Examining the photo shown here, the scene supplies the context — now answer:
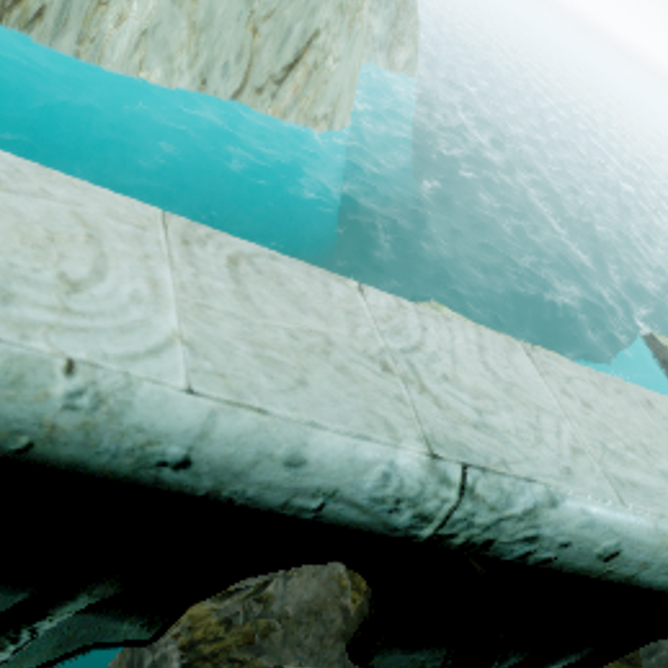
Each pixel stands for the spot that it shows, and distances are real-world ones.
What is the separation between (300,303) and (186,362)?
0.25 meters

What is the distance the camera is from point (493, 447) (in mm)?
1054

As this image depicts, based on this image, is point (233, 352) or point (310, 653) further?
point (310, 653)

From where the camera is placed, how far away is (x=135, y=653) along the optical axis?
5.80 meters

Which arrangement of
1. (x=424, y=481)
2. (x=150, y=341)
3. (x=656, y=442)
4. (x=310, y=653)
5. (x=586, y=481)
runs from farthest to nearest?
(x=310, y=653)
(x=656, y=442)
(x=586, y=481)
(x=424, y=481)
(x=150, y=341)

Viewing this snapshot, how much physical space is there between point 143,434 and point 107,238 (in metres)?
0.25

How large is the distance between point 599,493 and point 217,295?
555 millimetres

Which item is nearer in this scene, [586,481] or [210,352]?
[210,352]

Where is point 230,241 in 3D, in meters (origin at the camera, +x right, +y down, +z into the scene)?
(-0.14, -0.13, 1.07)

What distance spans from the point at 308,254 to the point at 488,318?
1114 inches

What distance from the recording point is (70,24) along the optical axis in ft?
60.6

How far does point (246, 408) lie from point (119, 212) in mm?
305

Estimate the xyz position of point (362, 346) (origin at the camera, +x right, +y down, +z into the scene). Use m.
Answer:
(0.03, 0.01, 1.06)

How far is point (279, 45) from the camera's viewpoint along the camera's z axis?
2263cm

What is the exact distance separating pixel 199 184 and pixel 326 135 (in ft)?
16.0

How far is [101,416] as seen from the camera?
29.6 inches

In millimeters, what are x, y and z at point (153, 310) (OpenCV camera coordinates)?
(-189, -30, 862)

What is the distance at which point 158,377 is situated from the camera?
790 millimetres

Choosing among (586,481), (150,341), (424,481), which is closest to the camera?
(150,341)

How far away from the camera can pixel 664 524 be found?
117cm

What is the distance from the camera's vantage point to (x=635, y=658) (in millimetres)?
6143

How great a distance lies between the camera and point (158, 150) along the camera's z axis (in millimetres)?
21459
